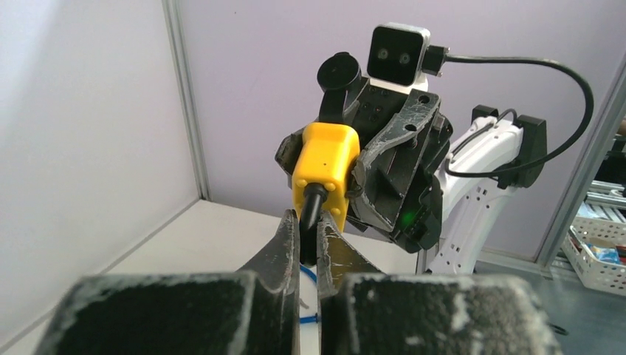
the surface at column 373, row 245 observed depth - 0.858m
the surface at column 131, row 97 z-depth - 0.777m
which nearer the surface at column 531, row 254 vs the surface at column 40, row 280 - the surface at column 40, row 280
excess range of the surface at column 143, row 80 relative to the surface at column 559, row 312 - 0.140m
